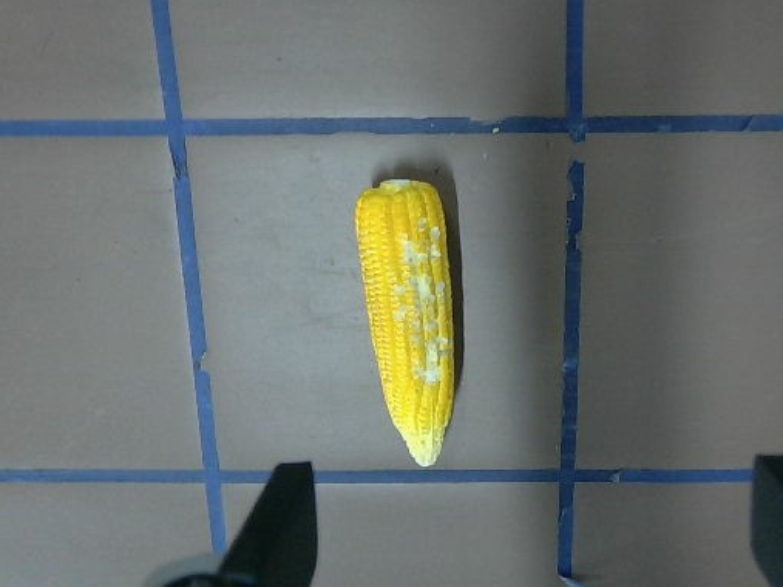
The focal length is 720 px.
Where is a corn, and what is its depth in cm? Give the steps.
Pixel: (400, 230)
Endpoints: (371, 327), (451, 318)
Span in the image = √((451 − 371)² + (327 − 318)²) = 81 px
True span ≈ 4.7 cm
Distance from the camera = focal length × true span / span in the image = 720 × 4.7 / 81 = 41.8 cm
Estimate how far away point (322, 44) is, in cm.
41.5
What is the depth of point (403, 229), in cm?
39.6
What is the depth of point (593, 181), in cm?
43.6
